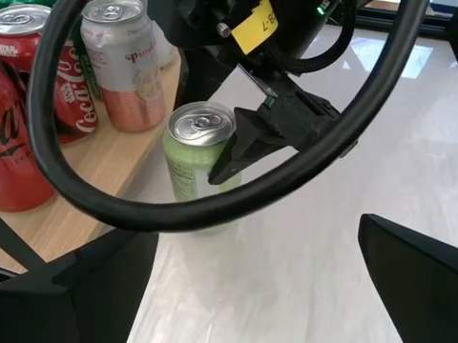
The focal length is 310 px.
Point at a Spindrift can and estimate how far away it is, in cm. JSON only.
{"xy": [116, 23], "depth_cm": 26.6}
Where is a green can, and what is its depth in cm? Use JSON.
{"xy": [201, 122], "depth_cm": 23.7}
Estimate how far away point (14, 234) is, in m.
0.179
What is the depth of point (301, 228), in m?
0.321
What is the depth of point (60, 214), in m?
0.265
